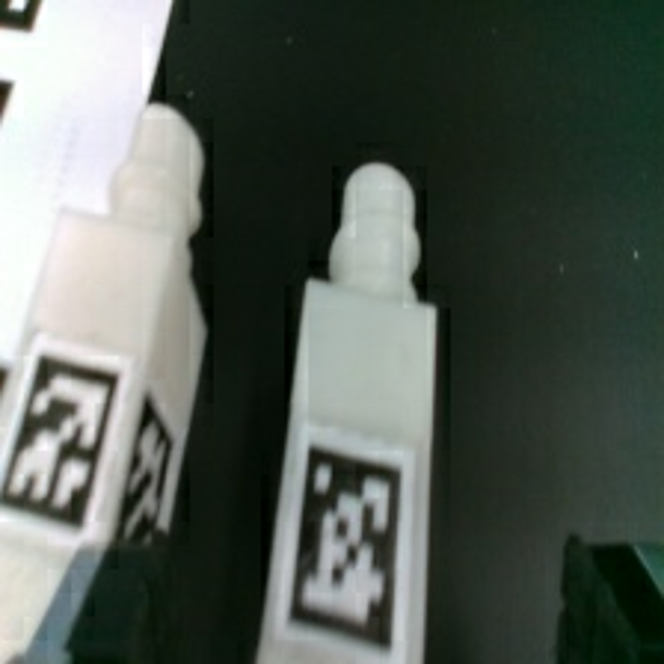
Operator: For this image, is pixel (235,134) less than 3 in away from the camera? Return a boolean.
Robot: false
Operator: Which of pixel (318,167) or pixel (342,437) is the shorter distance from the camera?
Robot: pixel (342,437)
Operator: How far into the scene is pixel (324,437), counting from the camera? Measure in inches.
Robot: 3.8
Operator: Depth estimate for pixel (194,395), please. Measure in inches.
Robot: 5.1
Operator: Pixel (25,188) vs pixel (446,618), which is nearer the lens?
Robot: pixel (446,618)
Operator: From pixel (194,395), how far is pixel (318,167)? Measure in inches.
Robot: 2.2
